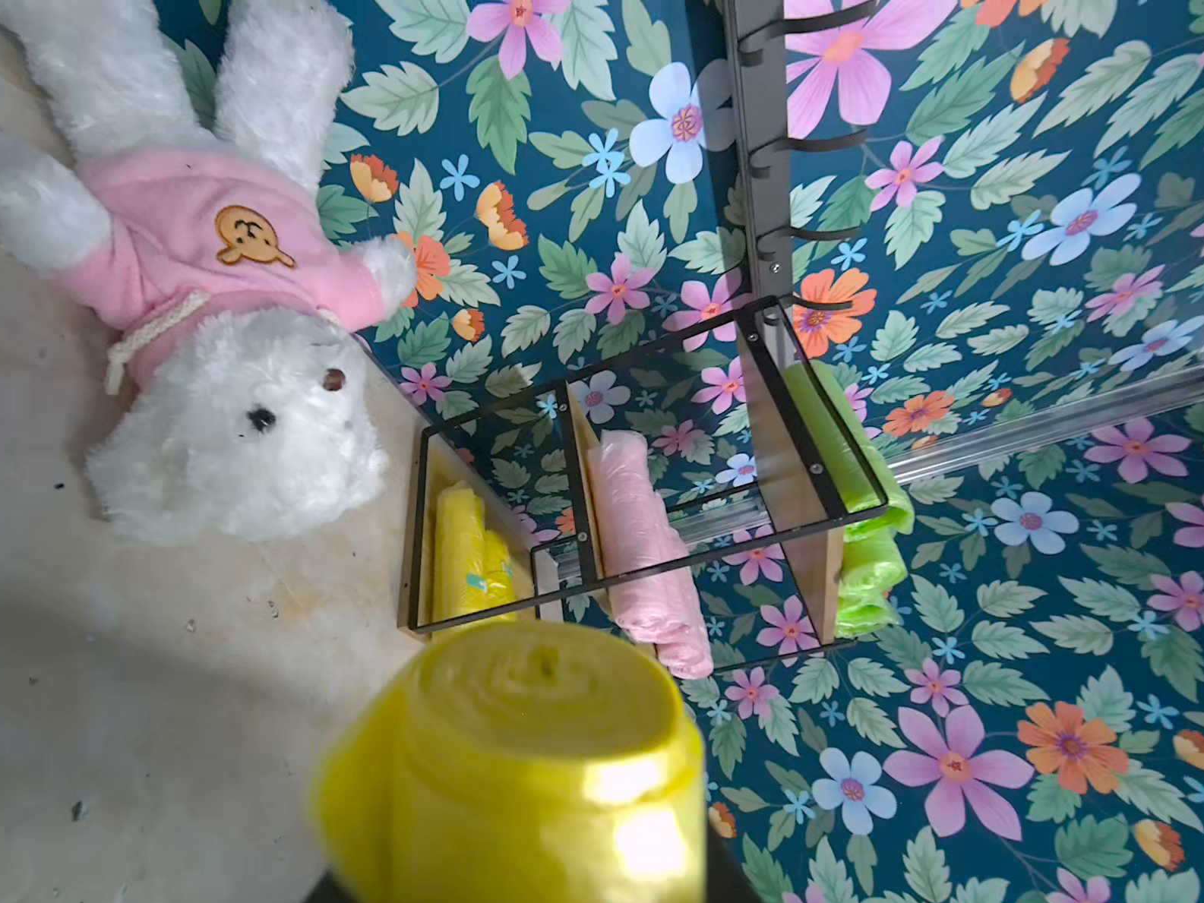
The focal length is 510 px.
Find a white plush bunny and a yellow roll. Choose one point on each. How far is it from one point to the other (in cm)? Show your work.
White plush bunny: at (176, 235), depth ~ 25.2 cm
Yellow roll: at (439, 805), depth ~ 6.2 cm
Gap in the image plane ~ 22.0 cm
Depth gap = 25.2 - 6.2 = 19.0 cm
Distance = sqrt(gap in the image plane**2 + depth gap**2) = sqrt(22.0**2 + 19.0**2) = 29.1 cm
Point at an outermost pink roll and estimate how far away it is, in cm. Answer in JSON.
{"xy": [657, 605], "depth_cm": 37.9}
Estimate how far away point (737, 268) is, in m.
0.531
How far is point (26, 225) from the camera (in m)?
0.210
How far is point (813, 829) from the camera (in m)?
0.659
